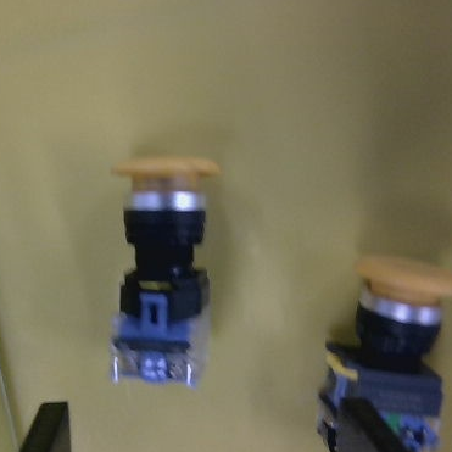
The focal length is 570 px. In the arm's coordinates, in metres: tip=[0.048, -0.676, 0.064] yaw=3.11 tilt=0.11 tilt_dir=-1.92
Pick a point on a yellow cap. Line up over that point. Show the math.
Yellow cap: pixel (394, 278)
Where the gripper would land: (192, 394)
Error right in the picture ≈ 0.071 m
Error up in the picture ≈ 0.036 m
Picture right, in the arm's axes = (cos(yaw), sin(yaw)) = (cos(3.11), sin(3.11)) = (-1.000, 0.032)
Picture up, in the arm's axes = (-sin(yaw), cos(yaw)) = (-0.032, -1.000)
Move = error right × picture right + error up × picture up = 0.071 × (-1.000, 0.032) + 0.036 × (-0.032, -1.000) = (-0.072, -0.034) m
New position = tip + move = (0.048, -0.676) + (-0.072, -0.034) = (-0.024, -0.710) m
Distance to move = √((-0.072)² + (-0.034)²) = 0.080 m
Lined up to begin with (within 0.02 m)? 0.080 ≥ 0.02, so no
